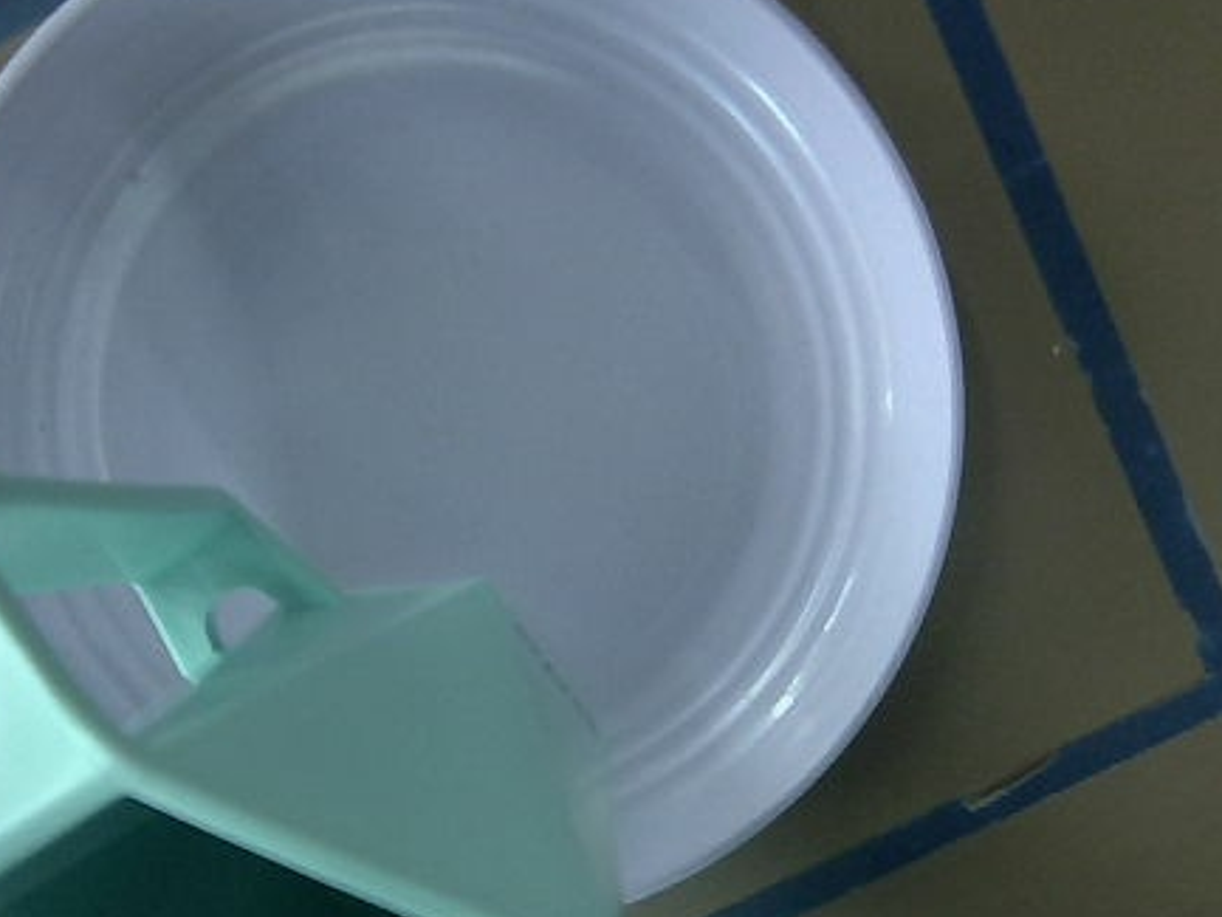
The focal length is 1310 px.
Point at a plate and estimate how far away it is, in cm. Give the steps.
Pixel: (444, 227)
Endpoints: (26, 43), (932, 580)
Span in the image = √((932 - 26)² + (580 - 43)²) = 1053 px
Real span ≈ 19.2 cm
Depth = focal length × real span / span in the image = 1310 × 19.2 / 1053 = 23.9 cm
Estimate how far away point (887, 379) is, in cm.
25.3
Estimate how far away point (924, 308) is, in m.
0.24
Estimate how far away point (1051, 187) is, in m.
0.26
